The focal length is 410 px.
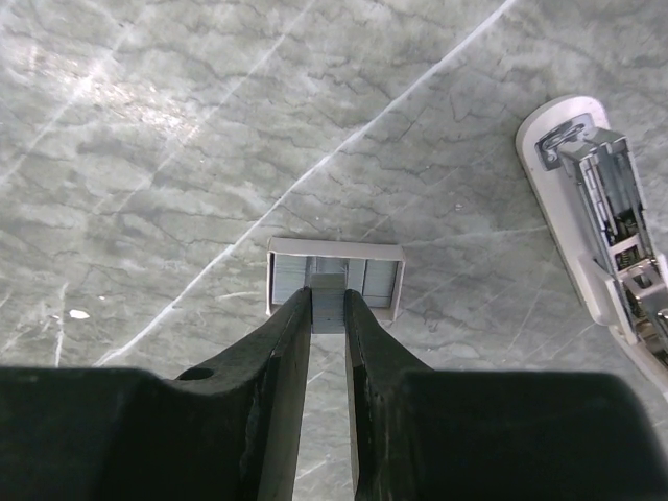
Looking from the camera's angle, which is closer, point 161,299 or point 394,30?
point 394,30

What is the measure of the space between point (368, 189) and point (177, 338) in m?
0.112

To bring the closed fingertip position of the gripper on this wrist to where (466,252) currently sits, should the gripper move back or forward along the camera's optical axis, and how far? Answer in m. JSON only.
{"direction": "forward", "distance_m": 0.024}

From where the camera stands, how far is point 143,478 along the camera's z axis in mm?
35

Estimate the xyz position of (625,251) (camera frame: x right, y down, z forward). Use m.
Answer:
(0.102, 0.001, 0.145)

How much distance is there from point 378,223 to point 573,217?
74 mm

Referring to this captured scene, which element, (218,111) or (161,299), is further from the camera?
(161,299)

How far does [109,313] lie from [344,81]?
14.2cm

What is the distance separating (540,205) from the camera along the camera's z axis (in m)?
0.160

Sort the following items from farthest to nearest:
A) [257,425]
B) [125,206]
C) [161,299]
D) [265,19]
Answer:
[161,299]
[125,206]
[265,19]
[257,425]

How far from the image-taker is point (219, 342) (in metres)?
0.192

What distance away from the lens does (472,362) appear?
20.2 cm

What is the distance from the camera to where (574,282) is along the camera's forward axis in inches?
6.96

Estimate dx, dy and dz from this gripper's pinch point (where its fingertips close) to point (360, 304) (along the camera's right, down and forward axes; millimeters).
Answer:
(11, -1, -22)

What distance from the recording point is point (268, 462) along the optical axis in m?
0.070

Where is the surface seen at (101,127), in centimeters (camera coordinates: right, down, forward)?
(-8.5, -4.3, 14.5)

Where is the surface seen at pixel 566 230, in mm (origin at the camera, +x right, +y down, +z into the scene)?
(88, -7, 159)

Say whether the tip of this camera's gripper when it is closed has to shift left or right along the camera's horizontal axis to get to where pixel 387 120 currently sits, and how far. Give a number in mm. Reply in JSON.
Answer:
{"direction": "right", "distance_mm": 22}

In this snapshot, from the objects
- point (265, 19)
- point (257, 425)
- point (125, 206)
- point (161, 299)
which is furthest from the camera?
point (161, 299)

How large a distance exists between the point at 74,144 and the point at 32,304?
0.262ft

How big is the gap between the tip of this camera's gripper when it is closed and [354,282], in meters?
0.026

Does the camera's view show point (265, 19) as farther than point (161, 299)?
No

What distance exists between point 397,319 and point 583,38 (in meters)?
0.128

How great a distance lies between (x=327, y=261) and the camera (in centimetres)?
16.5

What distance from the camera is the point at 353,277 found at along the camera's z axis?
17.1cm

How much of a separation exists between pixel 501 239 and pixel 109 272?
0.165 metres

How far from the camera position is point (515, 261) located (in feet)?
0.577
